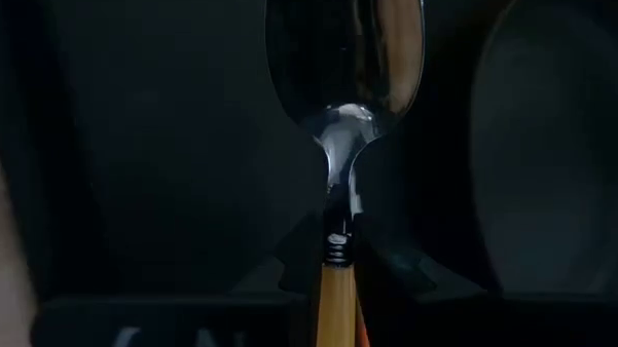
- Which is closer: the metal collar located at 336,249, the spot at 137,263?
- That's the metal collar located at 336,249.
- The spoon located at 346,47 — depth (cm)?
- Approximately 9.9cm.
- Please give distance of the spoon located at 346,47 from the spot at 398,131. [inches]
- They're about 3.9in apart.
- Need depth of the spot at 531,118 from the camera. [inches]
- Its depth is about 9.7in.
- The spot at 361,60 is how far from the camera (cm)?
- 10.0cm or so.
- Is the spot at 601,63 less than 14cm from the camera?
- Nope
